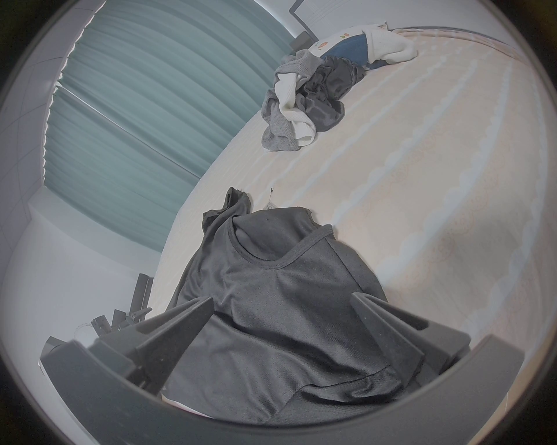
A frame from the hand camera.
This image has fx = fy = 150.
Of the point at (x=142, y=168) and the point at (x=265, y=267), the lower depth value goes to the point at (x=265, y=267).
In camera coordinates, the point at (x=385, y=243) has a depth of 11.1 centimeters.
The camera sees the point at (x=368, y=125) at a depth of 17.9 centimeters.
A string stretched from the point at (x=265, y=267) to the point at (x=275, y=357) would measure 9.9 centimeters.
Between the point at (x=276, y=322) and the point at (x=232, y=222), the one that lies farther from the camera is the point at (x=232, y=222).
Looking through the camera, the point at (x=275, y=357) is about 10.9 centimeters away.
